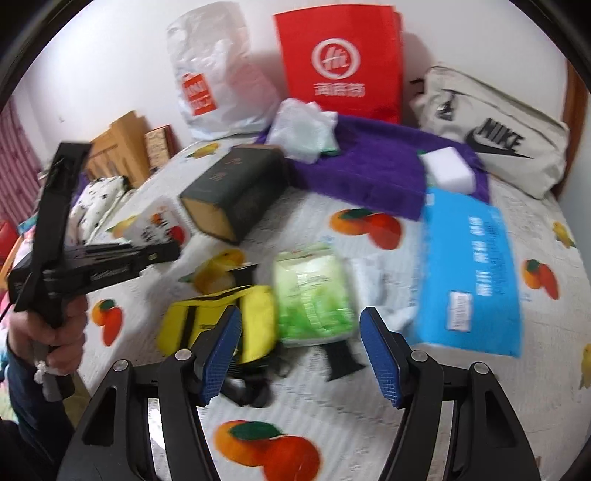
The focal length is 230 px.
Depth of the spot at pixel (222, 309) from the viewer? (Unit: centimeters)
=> 18.4 centimetres
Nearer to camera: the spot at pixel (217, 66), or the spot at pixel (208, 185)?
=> The spot at pixel (208, 185)
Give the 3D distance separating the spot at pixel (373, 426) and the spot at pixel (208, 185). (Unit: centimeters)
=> 26.9 centimetres
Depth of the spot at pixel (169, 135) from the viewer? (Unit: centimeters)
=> 69.3 centimetres
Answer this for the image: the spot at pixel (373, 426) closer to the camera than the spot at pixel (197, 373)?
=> No
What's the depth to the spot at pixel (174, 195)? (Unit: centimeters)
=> 34.6 centimetres
